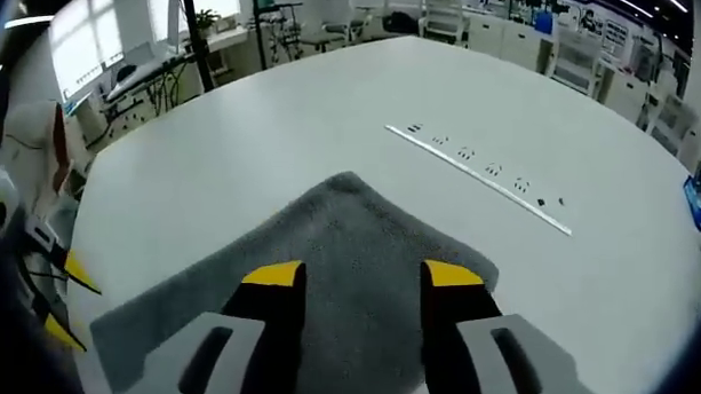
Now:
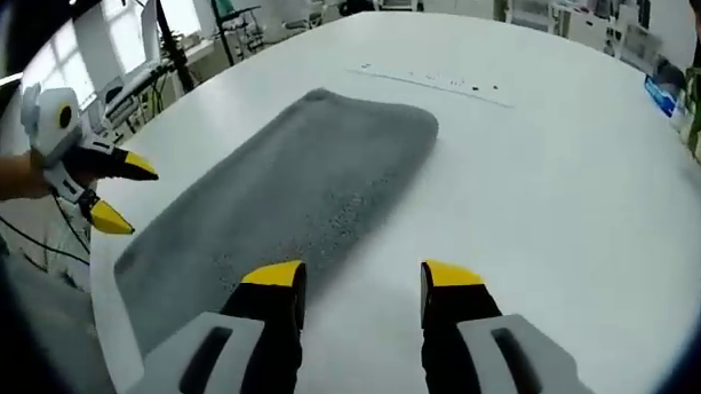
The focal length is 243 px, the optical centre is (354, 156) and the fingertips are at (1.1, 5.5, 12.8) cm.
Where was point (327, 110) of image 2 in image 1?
[357, 214]
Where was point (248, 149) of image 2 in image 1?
[253, 245]
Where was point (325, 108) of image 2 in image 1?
[354, 209]
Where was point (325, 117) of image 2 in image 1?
[353, 225]
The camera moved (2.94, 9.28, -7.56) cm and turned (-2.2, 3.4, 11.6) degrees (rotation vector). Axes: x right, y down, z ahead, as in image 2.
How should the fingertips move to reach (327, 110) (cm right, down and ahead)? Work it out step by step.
Match in image 1: (357, 214)
Lens distortion: small
Without the rotation = (357, 214) rotated by (2.2, -3.4, -11.6) degrees = (353, 204)
Disparity in y = 204 - 110 = 94 px
Pixels from centre = 204 - 156 = 48 px
Depth = (focal length × move down - pixels from centre × move ahead) / disparity = (243 × 9.28 - 48 × (-7.56)) / 94 = (2255.04 - (-362.88)) / 94 = 2617.92 / 94 = 27.9 cm
Right of the camera ≈ -3.2 cm
Down from the camera ≈ -5.4 cm
Offset = (right, down, depth) - fingertips = (-3.2, -5.4, 27.9) - (1.1, 5.5, 12.8) = (-4.3, -10.9, 15.1) cm
Between the fingers? no
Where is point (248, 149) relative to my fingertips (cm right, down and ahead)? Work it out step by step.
Match in image 1: (253, 245)
Lens distortion: too large to triangulate
Estimated depth ≈ 25.7 cm
Right of the camera ≈ -12.0 cm
Down from the camera ≈ -0.8 cm
Offset = (right, down, depth) - fingertips = (-12.0, -0.8, 25.7) - (1.1, 5.5, 12.8) = (-13.1, -6.3, 12.9) cm
Between the fingers? no
